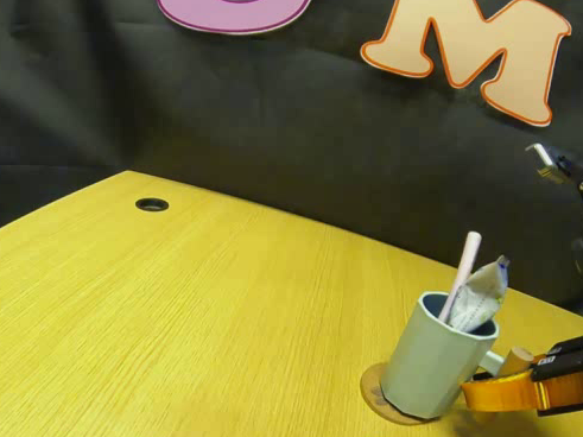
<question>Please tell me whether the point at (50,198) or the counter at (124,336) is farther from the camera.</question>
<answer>My answer is the point at (50,198).</answer>
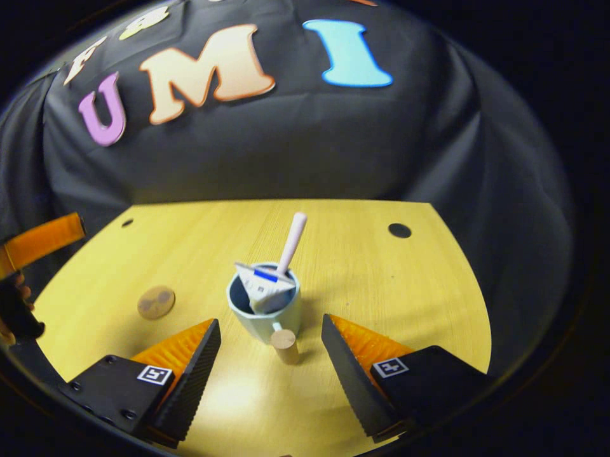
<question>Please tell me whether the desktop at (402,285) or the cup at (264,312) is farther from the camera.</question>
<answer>My answer is the desktop.</answer>
